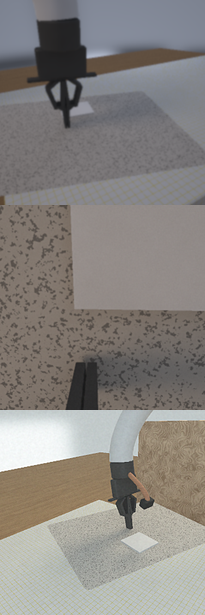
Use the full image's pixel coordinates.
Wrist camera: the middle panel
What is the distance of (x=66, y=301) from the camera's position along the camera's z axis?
118mm

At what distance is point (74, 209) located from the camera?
3.89 inches

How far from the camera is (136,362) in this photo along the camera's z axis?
12.8 cm

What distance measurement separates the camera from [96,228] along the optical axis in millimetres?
101

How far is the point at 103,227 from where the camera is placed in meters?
0.101

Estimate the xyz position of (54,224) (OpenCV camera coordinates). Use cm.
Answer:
(-2.2, -3.9, 10.6)

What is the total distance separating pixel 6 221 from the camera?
107 millimetres

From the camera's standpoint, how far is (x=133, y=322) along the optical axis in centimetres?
12.0

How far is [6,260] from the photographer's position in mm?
113
